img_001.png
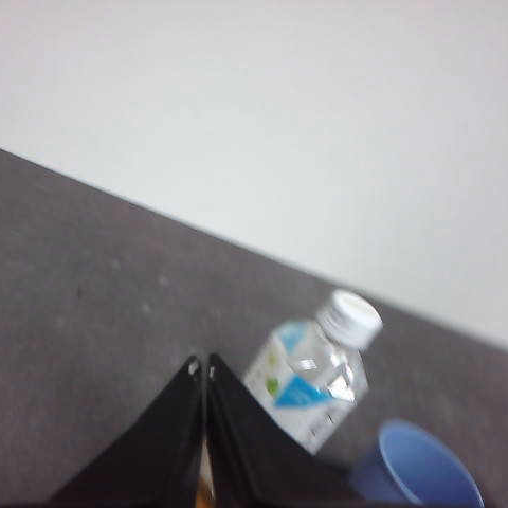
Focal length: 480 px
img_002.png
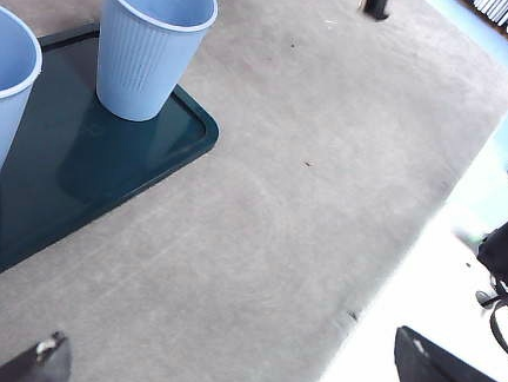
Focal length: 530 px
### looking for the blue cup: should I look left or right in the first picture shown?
right

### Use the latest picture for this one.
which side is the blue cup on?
left

